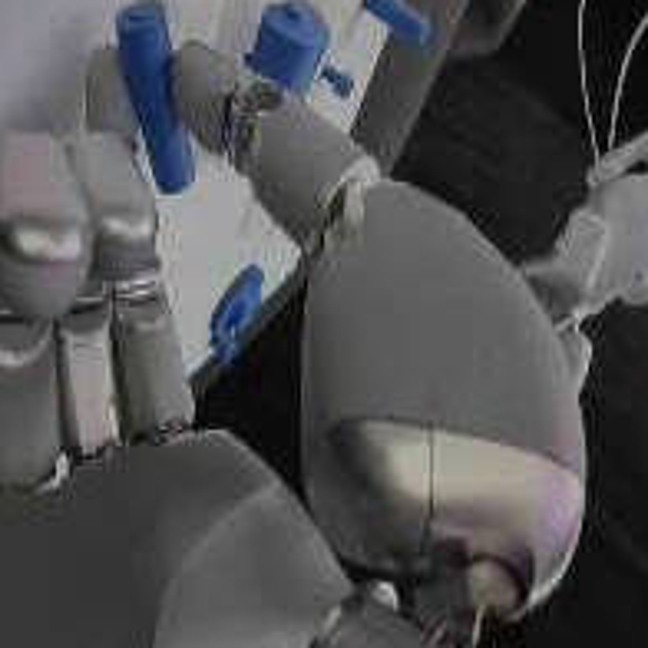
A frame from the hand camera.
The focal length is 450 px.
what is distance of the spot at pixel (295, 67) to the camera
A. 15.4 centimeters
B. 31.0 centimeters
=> A.
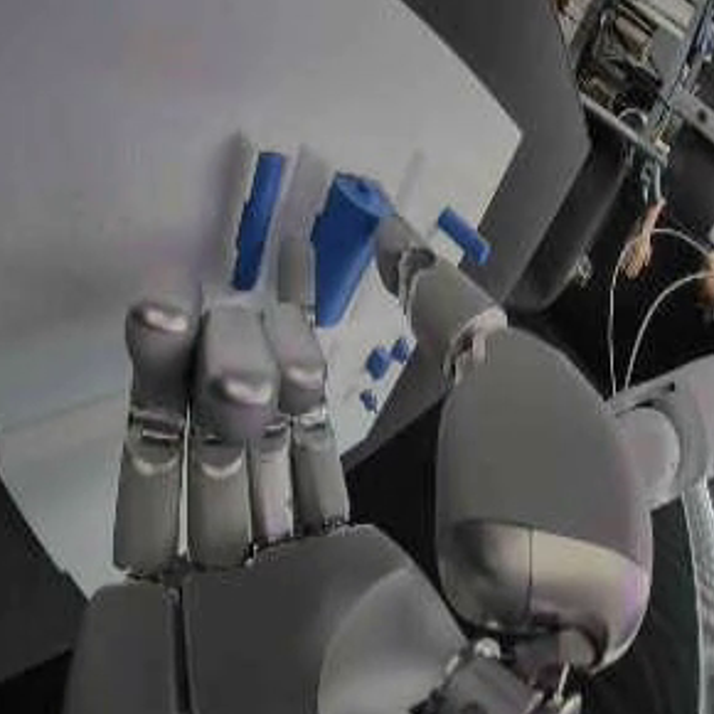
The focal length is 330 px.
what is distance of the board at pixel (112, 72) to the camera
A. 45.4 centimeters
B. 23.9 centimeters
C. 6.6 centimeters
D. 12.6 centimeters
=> C.
